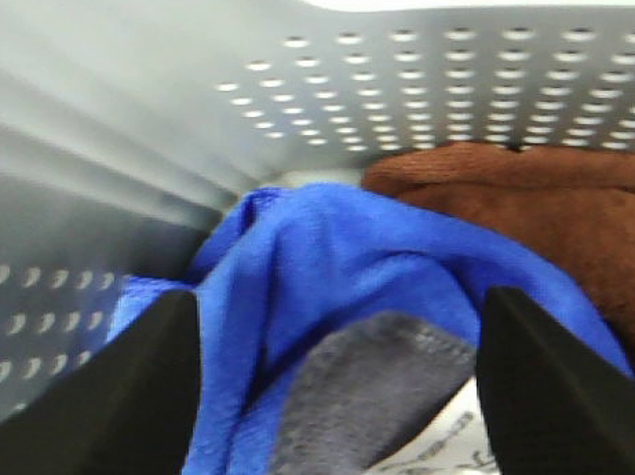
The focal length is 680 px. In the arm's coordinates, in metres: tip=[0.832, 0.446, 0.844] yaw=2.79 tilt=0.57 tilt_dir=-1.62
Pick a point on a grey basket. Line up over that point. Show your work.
Grey basket: at (106, 40)
Where the gripper would land: (357, 328)
Gap right in the picture ≈ -0.040 m
Gap up in the picture ≈ 0.051 m
Picture right, in the arm's axes = (cos(yaw), sin(yaw)) = (cos(2.79), sin(2.79)) = (-0.939, 0.344)
Picture up, in the arm's axes = (-sin(yaw), cos(yaw)) = (-0.344, -0.939)
Move = gap right × picture right + gap up × picture up = -0.040 × (-0.939, 0.344) + 0.051 × (-0.344, -0.939) = (0.020, -0.062) m
Target = tip + move = (0.832, 0.446) + (0.020, -0.062) = (0.852, 0.384) m
Length of the move = √(0.020² + (-0.062)²) = 0.065 m
Already lined up (within 0.02 m)? 0.065 ≥ 0.02, so no
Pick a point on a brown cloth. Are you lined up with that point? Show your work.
Brown cloth: at (615, 247)
Where the gripper would land: (357, 328)
Gap right in the picture ≈ 0.062 m
Gap up in the picture ≈ 0.020 m
Picture right, in the arm's axes = (cos(yaw), sin(yaw)) = (cos(2.79), sin(2.79)) = (-0.939, 0.344)
Picture up, in the arm's axes = (-sin(yaw), cos(yaw)) = (-0.344, -0.939)
Move = gap right × picture right + gap up × picture up = 0.062 × (-0.939, 0.344) + 0.020 × (-0.344, -0.939) = (-0.065, 0.003) m
Target = tip + move = (0.832, 0.446) + (-0.065, 0.003) = (0.767, 0.449) m
Length of the move = √((-0.065)² + 0.003²) = 0.065 m
Lined up (within 0.02 m)? 0.065 ≥ 0.02, so no
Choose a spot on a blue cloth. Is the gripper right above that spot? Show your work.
Blue cloth: at (313, 259)
Where the gripper would land: (357, 328)
Gap right in the picture ≈ -0.012 m
Gap up in the picture ≈ 0.015 m
Picture right, in the arm's axes = (cos(yaw), sin(yaw)) = (cos(2.79), sin(2.79)) = (-0.939, 0.344)
Picture up, in the arm's axes = (-sin(yaw), cos(yaw)) = (-0.344, -0.939)
Move = gap right × picture right + gap up × picture up = -0.012 × (-0.939, 0.344) + 0.015 × (-0.344, -0.939) = (0.006, -0.018) m
Target = tip + move = (0.832, 0.446) + (0.006, -0.018) = (0.838, 0.428) m
Length of the move = √(0.006² + (-0.018)²) = 0.019 m
Lined up (within 0.02 m)? 0.019 < 0.02, so yes
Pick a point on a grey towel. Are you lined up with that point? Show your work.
Grey towel: at (339, 417)
Where the gripper would land: (357, 328)
Gap right in the picture ≈ -0.003 m
Gap up in the picture ≈ -0.017 m
Picture right, in the arm's axes = (cos(yaw), sin(yaw)) = (cos(2.79), sin(2.79)) = (-0.939, 0.344)
Picture up, in the arm's axes = (-sin(yaw), cos(yaw)) = (-0.344, -0.939)
Move = gap right × picture right + gap up × picture up = -0.003 × (-0.939, 0.344) + (-0.017) × (-0.344, -0.939) = (0.009, 0.015) m
Target = tip + move = (0.832, 0.446) + (0.009, 0.015) = (0.841, 0.461) m
Length of the move = √(0.009² + 0.015²) = 0.017 m
Lined up (within 0.02 m)? 0.017 < 0.02, so yes
